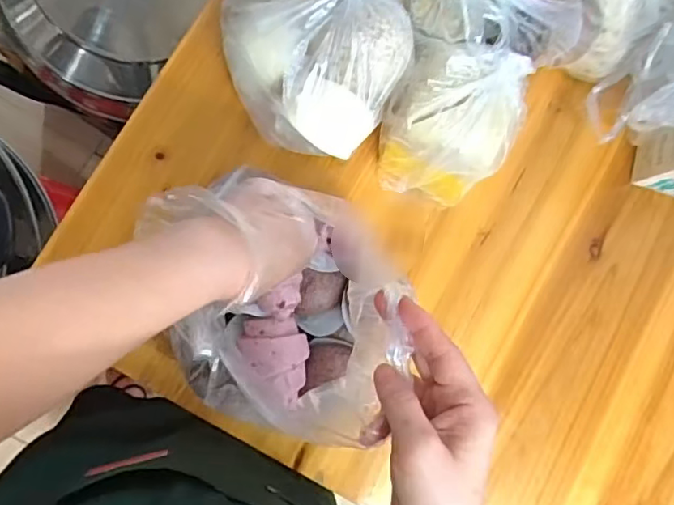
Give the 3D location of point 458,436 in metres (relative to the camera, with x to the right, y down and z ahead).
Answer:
(0.066, 0.100, 0.320)

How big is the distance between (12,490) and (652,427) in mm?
701

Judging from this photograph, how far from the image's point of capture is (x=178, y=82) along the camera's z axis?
0.607 meters

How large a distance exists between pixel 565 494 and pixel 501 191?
1.118 ft

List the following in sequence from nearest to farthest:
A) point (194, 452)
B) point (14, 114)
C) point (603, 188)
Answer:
point (194, 452)
point (603, 188)
point (14, 114)

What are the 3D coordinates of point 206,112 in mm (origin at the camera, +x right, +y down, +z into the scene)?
(-135, -145, 610)

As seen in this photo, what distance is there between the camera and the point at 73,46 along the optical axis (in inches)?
39.50

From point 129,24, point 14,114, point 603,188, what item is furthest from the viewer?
point 14,114

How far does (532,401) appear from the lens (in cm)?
64.7

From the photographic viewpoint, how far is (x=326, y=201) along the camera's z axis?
1.719 ft

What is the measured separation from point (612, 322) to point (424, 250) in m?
0.233

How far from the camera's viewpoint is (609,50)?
61.6cm

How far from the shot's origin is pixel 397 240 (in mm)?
643

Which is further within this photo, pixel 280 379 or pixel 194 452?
pixel 194 452

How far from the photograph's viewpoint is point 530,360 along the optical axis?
652 mm

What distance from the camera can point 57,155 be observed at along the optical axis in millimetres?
1296

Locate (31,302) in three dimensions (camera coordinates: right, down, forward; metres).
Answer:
(-0.143, 0.023, 0.276)

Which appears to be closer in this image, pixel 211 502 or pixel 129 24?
pixel 211 502

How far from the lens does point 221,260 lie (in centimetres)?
37.9

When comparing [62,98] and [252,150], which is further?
[62,98]

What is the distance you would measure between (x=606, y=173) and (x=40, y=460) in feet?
2.414

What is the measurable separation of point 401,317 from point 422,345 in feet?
0.070

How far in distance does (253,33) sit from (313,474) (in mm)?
439
